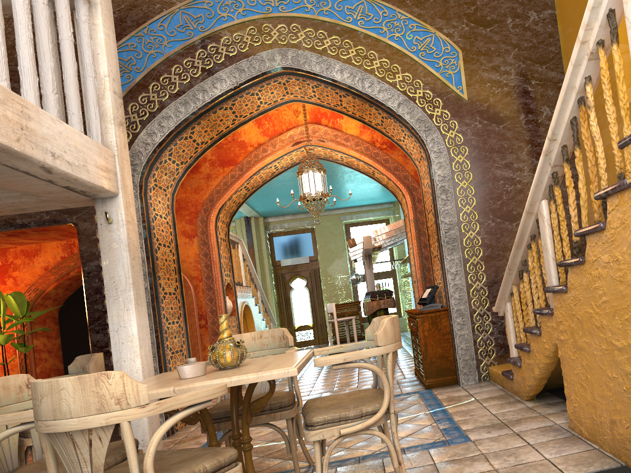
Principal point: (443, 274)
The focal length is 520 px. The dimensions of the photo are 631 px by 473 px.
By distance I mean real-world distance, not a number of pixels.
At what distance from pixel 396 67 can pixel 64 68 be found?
3.95 metres

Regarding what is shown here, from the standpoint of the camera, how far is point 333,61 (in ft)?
22.2

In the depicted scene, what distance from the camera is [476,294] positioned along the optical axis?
23.0ft

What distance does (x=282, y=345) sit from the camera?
4.35 meters

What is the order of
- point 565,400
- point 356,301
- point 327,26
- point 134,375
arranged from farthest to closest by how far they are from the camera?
point 356,301 > point 327,26 > point 565,400 > point 134,375

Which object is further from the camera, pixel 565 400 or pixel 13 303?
pixel 13 303

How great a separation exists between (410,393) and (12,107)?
5.03m

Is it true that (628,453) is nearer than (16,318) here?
Yes

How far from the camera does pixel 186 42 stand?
6.56 meters

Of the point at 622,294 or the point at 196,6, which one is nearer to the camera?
the point at 622,294

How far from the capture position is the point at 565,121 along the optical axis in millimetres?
3766

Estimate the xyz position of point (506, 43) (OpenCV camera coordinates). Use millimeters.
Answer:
(838, -3180, 7232)

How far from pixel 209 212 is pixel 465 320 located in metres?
5.56

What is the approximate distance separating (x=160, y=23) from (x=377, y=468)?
6086mm

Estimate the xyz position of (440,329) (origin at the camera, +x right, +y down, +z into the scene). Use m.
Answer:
(-0.01, 0.73, 6.99)

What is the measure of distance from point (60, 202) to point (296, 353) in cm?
254

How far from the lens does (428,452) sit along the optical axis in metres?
4.24

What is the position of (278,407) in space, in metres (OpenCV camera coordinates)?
(-1.17, 0.97, 3.81)

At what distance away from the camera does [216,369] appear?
130 inches

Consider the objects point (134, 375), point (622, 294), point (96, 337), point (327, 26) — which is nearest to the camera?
point (622, 294)

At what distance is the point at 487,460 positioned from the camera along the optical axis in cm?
386

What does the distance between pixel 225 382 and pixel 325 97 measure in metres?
5.67

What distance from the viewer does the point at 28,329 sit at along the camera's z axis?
902cm
